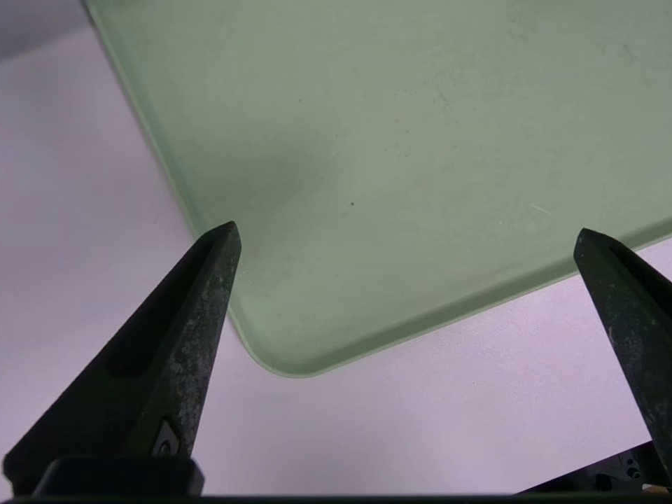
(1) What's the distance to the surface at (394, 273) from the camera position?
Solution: 27.2 cm
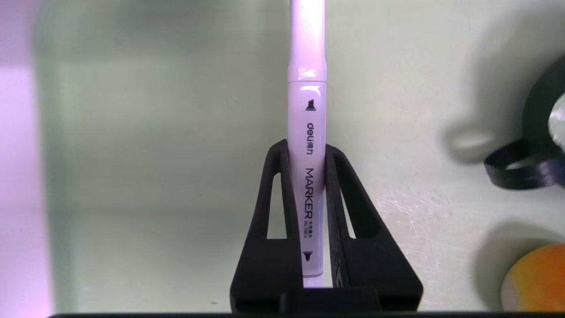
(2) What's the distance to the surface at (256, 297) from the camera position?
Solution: 7.8 cm
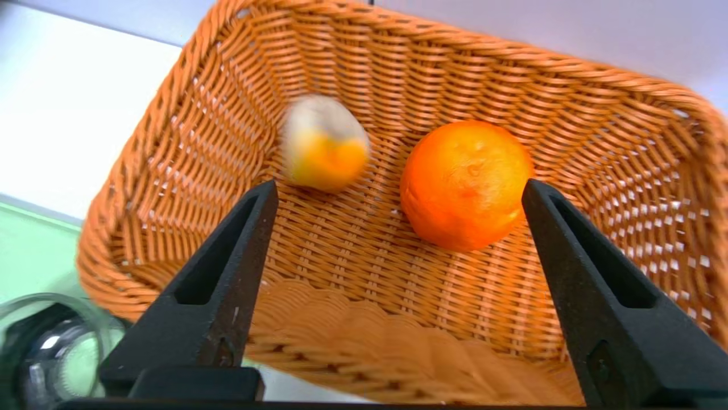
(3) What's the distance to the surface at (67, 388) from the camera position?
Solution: 22.2 cm
